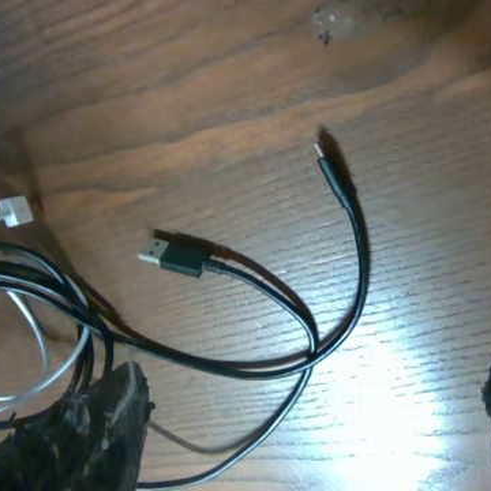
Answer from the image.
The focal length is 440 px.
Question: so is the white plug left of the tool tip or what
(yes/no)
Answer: yes

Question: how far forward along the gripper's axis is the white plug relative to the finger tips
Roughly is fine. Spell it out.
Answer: thirteen centimetres

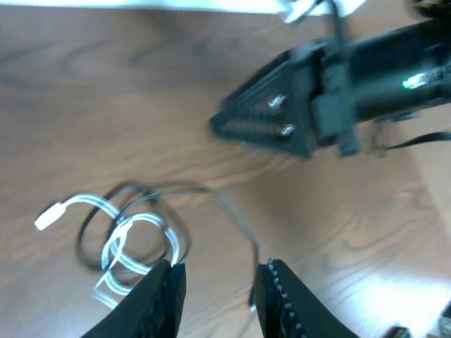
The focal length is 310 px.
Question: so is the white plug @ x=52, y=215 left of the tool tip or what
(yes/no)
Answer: yes

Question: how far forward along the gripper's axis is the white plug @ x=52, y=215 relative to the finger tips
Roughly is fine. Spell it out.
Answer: twenty-four centimetres

